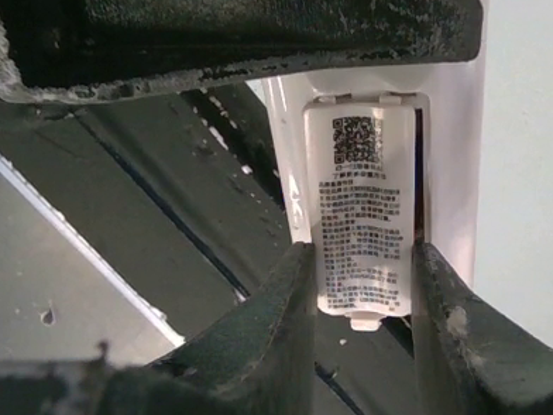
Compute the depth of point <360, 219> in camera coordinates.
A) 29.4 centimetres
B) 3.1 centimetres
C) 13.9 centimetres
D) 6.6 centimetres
C
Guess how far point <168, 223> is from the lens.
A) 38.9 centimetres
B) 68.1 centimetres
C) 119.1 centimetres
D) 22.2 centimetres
A
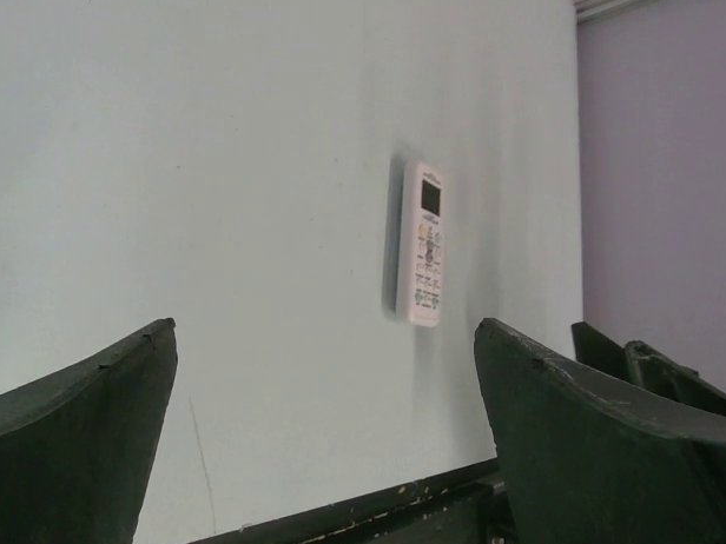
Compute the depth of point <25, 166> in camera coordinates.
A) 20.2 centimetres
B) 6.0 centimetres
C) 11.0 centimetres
A
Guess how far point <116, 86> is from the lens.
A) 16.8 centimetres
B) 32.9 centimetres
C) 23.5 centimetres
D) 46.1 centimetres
C
